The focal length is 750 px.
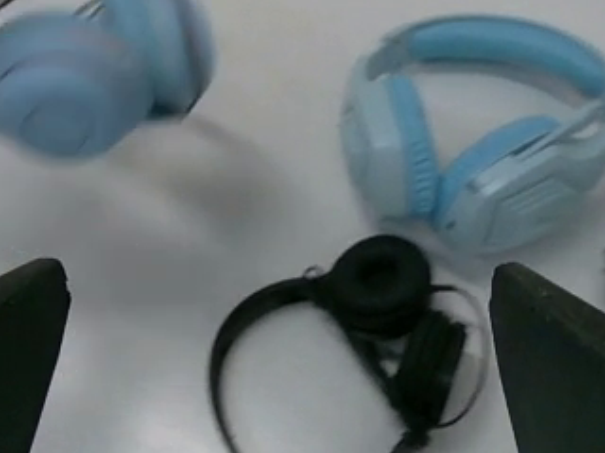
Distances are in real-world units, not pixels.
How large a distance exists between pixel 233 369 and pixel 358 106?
194 millimetres

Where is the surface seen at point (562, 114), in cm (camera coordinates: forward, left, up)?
(59.1, -20.9, 9.1)

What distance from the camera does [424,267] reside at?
1.562ft

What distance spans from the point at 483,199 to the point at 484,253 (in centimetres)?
7.8

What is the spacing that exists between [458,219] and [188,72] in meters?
0.197

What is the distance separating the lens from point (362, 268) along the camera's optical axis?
49.1 cm

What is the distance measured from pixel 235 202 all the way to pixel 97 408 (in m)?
0.177

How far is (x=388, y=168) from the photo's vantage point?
475mm

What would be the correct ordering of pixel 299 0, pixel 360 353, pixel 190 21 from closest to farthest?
pixel 190 21
pixel 360 353
pixel 299 0

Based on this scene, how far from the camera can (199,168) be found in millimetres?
586

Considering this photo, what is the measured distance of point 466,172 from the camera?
1.545ft

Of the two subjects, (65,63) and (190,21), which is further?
(190,21)

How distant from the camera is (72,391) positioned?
502 millimetres

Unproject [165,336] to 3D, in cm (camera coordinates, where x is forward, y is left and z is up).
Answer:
(51.7, 9.4, -7.6)

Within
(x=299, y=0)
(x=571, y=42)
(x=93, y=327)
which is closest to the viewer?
(x=93, y=327)

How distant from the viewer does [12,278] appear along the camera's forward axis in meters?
0.131

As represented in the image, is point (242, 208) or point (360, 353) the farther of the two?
point (242, 208)

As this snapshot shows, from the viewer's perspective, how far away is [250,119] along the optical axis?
608mm

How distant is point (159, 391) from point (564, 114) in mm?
376

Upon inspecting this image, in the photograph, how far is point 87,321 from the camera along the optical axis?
52.7 centimetres

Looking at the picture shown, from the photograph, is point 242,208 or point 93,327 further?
point 242,208

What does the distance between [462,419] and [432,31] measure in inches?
12.02

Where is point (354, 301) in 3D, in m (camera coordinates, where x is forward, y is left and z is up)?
(0.470, -0.033, -0.046)
